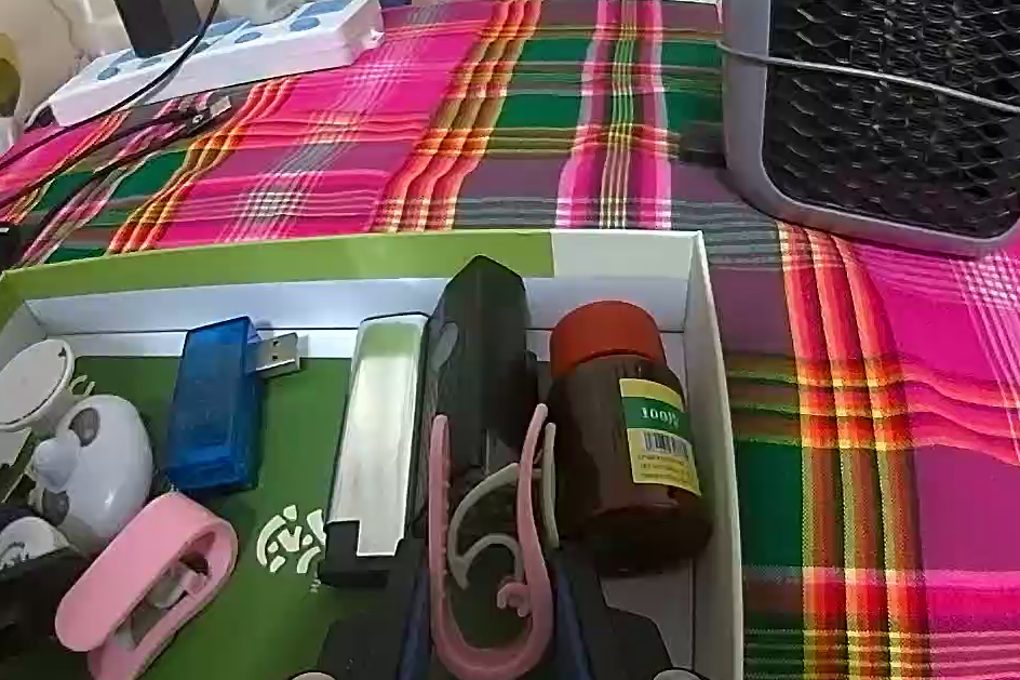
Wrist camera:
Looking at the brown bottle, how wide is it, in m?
~0.027 m
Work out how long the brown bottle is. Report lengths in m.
~0.060 m
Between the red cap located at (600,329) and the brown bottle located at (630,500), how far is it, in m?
~0.044 m
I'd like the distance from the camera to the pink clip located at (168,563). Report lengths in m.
~0.129 m
